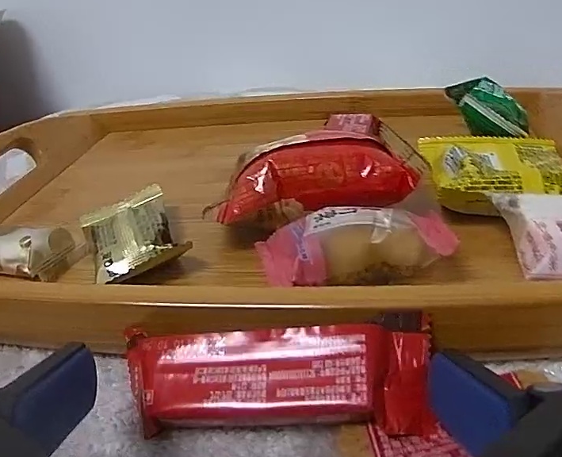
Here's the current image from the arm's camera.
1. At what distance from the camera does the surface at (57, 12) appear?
about 65 cm
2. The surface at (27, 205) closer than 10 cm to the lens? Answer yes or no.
no
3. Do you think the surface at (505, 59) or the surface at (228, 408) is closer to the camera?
the surface at (228, 408)
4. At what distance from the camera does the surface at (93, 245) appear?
about 25 cm
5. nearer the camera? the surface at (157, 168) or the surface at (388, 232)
the surface at (388, 232)
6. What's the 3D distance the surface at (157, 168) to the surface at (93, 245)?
about 11 cm
